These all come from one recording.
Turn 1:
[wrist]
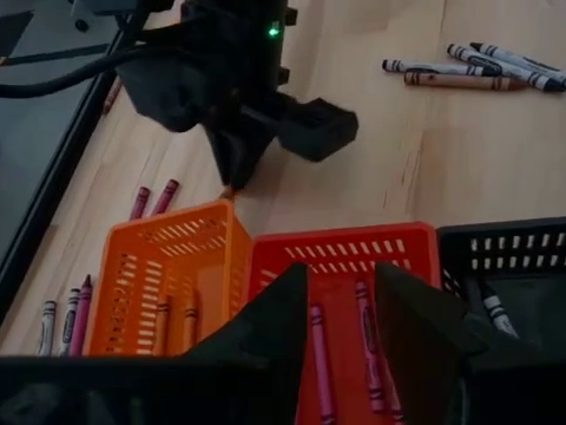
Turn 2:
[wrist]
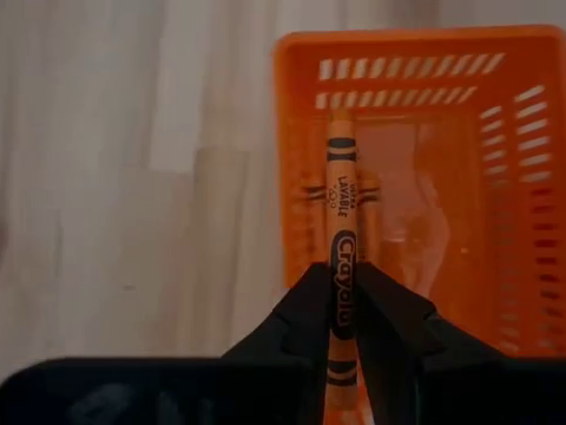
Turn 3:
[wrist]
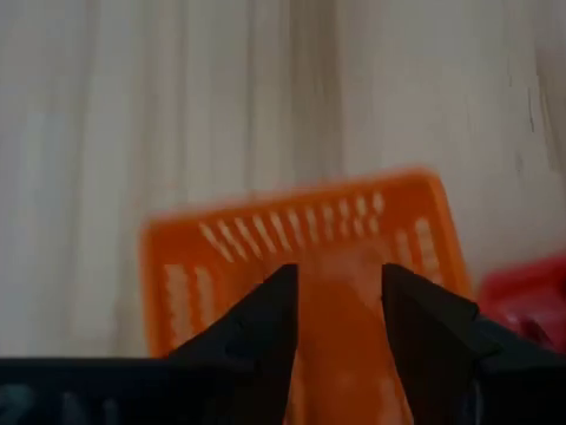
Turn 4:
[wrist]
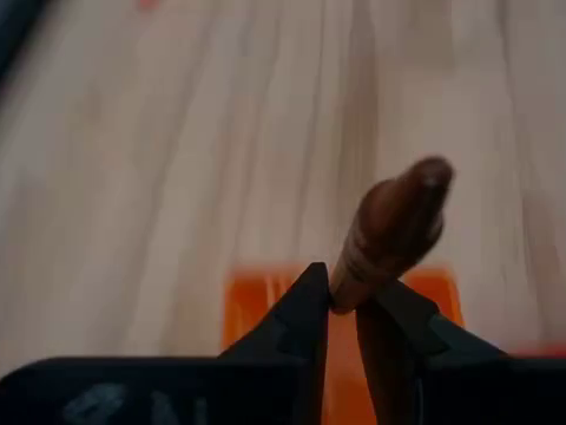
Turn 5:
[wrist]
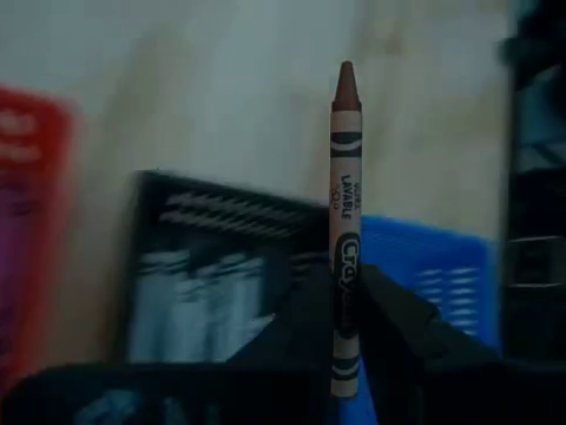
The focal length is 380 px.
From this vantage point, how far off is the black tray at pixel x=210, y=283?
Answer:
8.5 in
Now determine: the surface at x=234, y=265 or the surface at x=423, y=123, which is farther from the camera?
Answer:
the surface at x=423, y=123
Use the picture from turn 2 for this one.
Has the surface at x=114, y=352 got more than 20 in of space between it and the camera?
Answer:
no
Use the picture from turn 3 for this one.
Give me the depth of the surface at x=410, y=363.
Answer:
3.2 in
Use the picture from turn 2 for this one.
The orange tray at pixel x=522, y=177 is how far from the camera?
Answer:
6.2 in
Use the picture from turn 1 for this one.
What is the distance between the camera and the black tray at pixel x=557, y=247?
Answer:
7.5 in
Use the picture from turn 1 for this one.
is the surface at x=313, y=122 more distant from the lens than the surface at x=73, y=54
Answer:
no
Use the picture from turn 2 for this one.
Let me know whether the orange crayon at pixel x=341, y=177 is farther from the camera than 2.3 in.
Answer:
yes
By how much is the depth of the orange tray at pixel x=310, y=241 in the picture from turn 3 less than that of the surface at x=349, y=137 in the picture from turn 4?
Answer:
4.0 in
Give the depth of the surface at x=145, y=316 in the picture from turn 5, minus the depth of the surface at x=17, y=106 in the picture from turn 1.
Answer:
-90.5 in
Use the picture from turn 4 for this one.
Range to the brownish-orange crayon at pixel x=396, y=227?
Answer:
2.1 in
